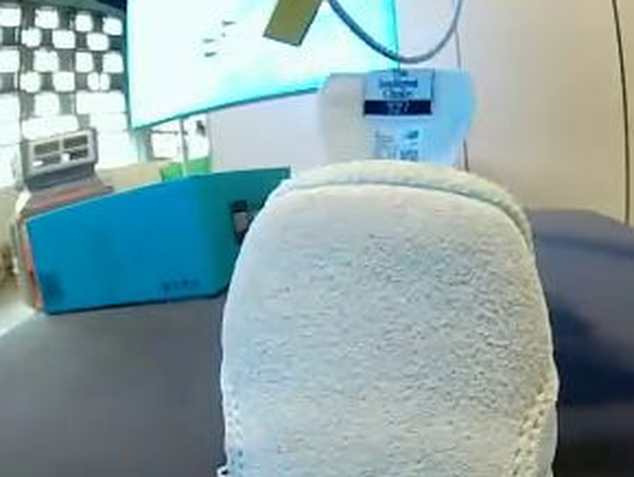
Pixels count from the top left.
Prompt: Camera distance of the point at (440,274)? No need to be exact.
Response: 0.08m.

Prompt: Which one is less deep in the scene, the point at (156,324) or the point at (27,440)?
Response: The point at (27,440).

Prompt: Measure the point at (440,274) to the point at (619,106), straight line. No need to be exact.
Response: 2.37m.

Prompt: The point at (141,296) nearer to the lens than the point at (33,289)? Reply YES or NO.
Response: YES.

